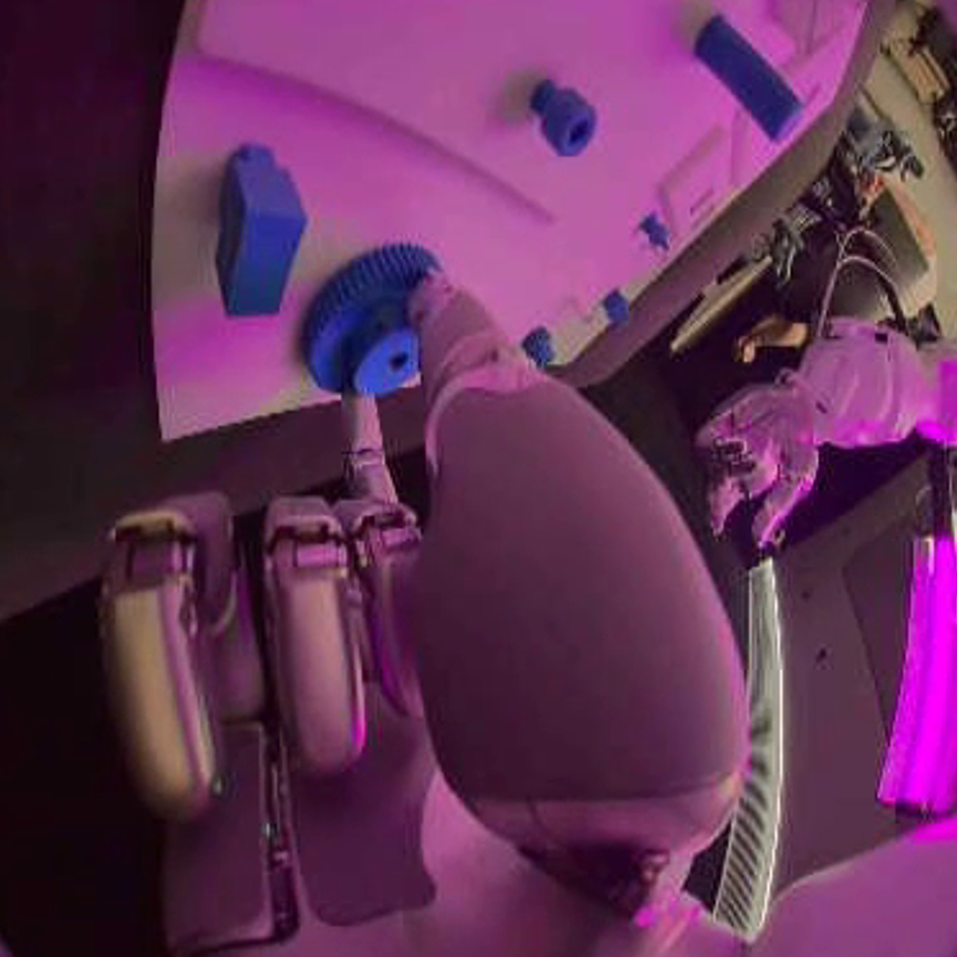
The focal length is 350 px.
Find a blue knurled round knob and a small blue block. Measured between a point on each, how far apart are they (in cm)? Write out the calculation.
Blue knurled round knob: at (568, 119), depth ≈ 6.6 cm
Small blue block: at (260, 209), depth ≈ 5.1 cm
Difference across the image ≈ 7.0 cm
Depth difference = 6.6 − 5.1 = 1.5 cm
Straight-line distance = √(difference across the image² + depth difference²) = √(7.0² + 1.5²) = 7.2 cm
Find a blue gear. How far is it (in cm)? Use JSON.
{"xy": [355, 334], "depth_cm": 11.4}
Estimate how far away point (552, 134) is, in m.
0.070
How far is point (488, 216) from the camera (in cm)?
11.9
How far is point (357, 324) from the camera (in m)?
0.112
